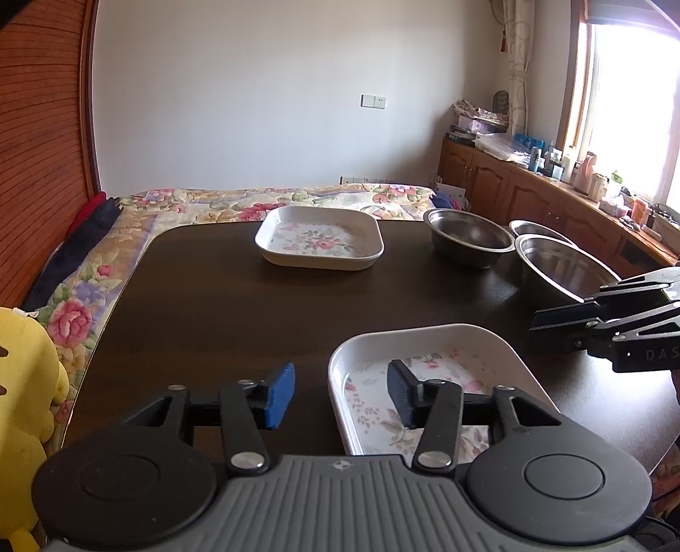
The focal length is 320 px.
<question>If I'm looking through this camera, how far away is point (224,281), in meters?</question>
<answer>Depth: 0.314m.</answer>
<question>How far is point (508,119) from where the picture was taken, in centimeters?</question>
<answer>It's about 177.9cm away.</answer>
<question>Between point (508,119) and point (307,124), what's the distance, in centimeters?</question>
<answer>Straight line: 140.8cm.</answer>
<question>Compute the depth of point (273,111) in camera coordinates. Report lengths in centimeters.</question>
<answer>Around 175.2cm.</answer>
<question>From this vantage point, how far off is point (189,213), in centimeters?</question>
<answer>Roughly 107.3cm from the viewpoint.</answer>
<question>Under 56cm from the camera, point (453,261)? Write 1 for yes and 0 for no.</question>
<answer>1</answer>
